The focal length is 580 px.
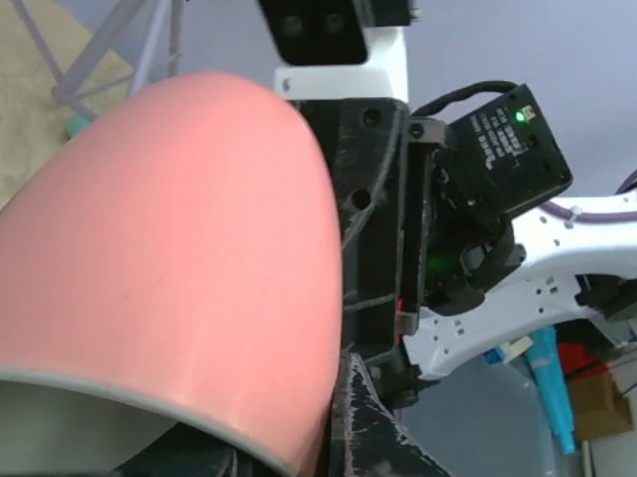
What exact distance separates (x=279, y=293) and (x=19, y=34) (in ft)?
2.377

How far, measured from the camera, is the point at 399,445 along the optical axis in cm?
8.3

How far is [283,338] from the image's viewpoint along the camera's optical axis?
0.102m

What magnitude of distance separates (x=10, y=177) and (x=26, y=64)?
0.165m

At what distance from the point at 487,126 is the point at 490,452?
76.3 cm

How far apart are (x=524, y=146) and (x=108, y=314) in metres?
0.242

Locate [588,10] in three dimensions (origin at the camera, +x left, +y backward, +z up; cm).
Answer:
(-31.5, -67.4, 26.5)

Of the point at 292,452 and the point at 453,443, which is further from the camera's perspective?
the point at 453,443

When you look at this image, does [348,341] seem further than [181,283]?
Yes

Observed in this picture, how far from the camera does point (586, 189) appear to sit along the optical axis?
0.835 m

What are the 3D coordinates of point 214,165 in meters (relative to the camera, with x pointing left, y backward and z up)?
(0.021, -0.119, 0.015)

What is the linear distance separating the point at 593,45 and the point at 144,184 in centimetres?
72.6

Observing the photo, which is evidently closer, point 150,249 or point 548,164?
point 150,249

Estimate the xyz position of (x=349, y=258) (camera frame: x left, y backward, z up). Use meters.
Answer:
(-0.012, -0.220, -0.008)

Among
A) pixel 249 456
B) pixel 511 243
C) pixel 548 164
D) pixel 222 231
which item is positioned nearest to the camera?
pixel 249 456

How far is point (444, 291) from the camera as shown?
14.02 inches

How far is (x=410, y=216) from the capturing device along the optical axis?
0.791 ft

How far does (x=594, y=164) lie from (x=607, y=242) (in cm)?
43.3

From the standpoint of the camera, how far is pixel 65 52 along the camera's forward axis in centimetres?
73.3

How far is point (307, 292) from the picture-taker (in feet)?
0.372

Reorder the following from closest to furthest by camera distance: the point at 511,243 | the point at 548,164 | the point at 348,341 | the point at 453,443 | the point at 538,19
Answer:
the point at 348,341 < the point at 548,164 < the point at 511,243 < the point at 538,19 < the point at 453,443

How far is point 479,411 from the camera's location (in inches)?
37.28

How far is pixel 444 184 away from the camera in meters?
0.305
